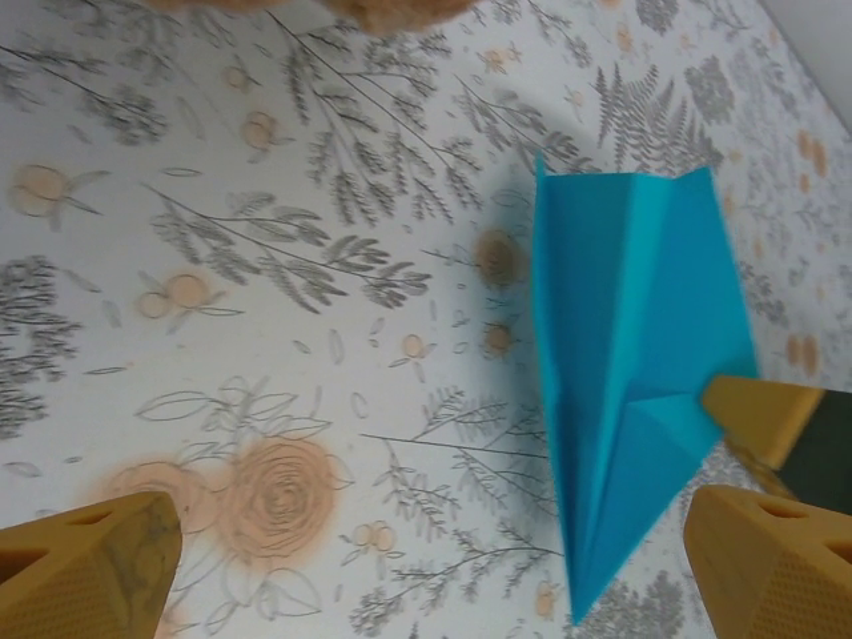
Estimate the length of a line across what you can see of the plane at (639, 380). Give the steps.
Physical size ≈ 9.5 cm
Endpoints: (541, 394), (757, 364)
Size in pixels = √((757 - 541)² + (394 - 364)²) = 218 px
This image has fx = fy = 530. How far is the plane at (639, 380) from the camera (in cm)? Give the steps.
Distance = focal length × physical size / size in pixels = 530 × 9.5 / 218 = 23.1 cm
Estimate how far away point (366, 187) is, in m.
0.21
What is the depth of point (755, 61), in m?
0.44
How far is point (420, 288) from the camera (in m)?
0.22
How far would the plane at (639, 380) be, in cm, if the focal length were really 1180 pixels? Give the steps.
Distance = focal length × physical size / size in pixels = 1180 × 9.5 / 218 = 51.4 cm
